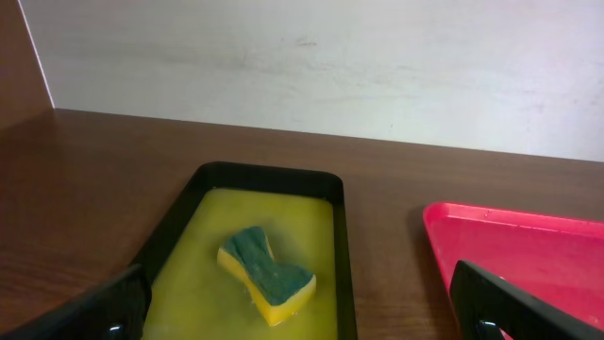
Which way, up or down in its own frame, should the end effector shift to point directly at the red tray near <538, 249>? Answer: down
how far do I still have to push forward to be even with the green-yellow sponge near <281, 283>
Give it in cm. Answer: about 12.3 centimetres
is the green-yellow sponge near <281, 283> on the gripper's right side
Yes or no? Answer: no
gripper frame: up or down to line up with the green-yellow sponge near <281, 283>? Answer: down
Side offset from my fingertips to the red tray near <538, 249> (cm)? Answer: 28.6 centimetres to the right
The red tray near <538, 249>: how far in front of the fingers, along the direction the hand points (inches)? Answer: about 8.6 inches
